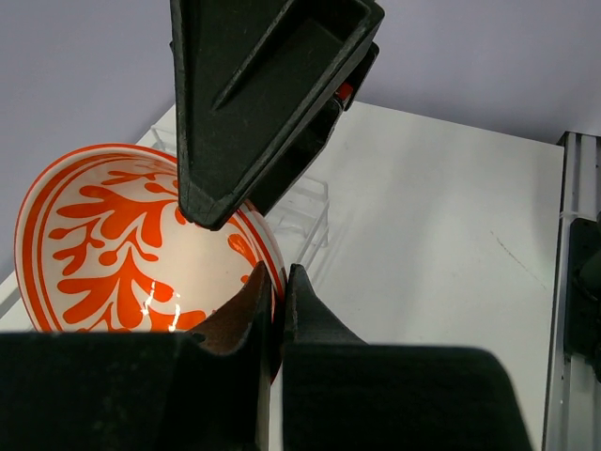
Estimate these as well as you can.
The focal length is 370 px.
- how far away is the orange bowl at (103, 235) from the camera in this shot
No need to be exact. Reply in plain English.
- Relative to the camera, the orange bowl at (103, 235) sits at a depth of 17 cm.
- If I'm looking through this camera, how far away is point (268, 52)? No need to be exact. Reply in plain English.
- The camera depth at point (268, 52) is 11 cm.
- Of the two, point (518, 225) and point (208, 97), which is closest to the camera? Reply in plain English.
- Of point (518, 225) and point (208, 97), nearest the camera position is point (208, 97).
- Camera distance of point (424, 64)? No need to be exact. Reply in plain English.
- The photo places point (424, 64) at a depth of 62 cm.
